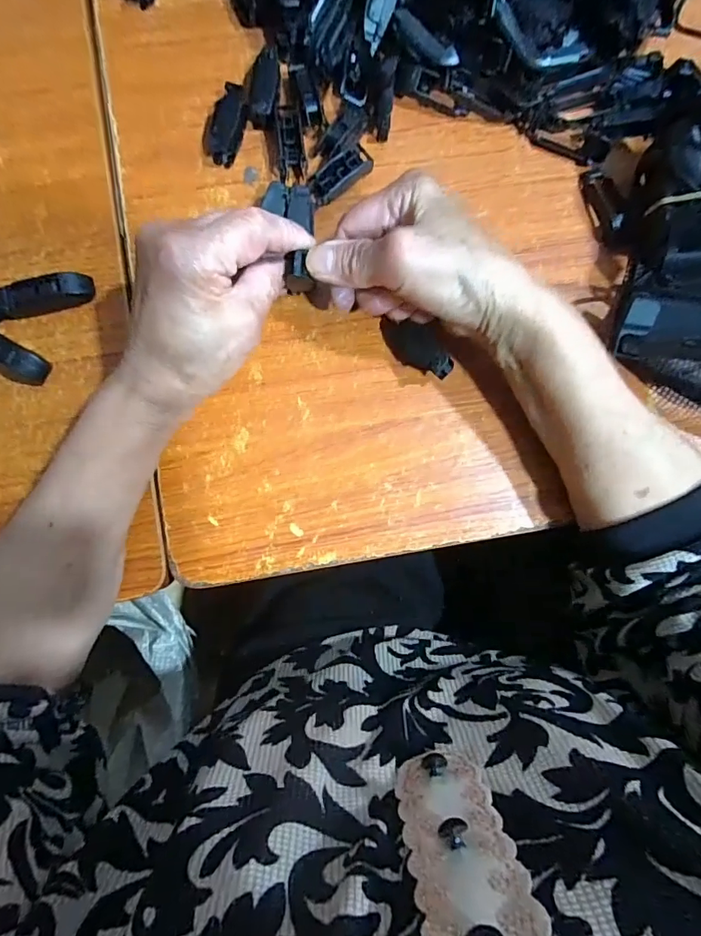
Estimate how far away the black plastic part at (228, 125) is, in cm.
31.6
